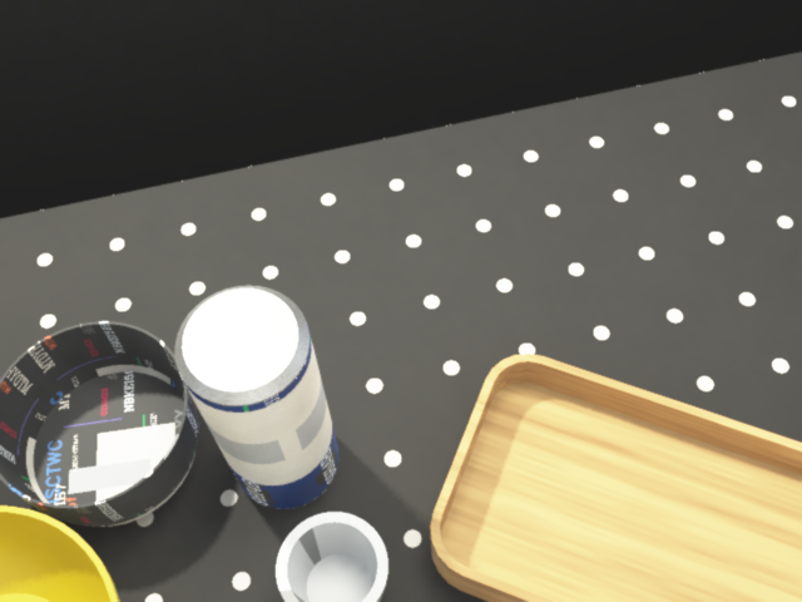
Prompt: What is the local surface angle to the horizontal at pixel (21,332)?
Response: 0 degrees

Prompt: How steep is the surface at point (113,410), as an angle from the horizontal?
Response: 0 degrees

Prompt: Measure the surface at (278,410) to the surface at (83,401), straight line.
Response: 17.8cm

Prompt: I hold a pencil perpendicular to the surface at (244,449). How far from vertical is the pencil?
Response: 90 degrees

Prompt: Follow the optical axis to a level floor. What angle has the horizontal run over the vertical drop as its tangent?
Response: 30 degrees

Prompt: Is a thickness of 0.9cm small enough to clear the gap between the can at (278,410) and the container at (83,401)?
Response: yes

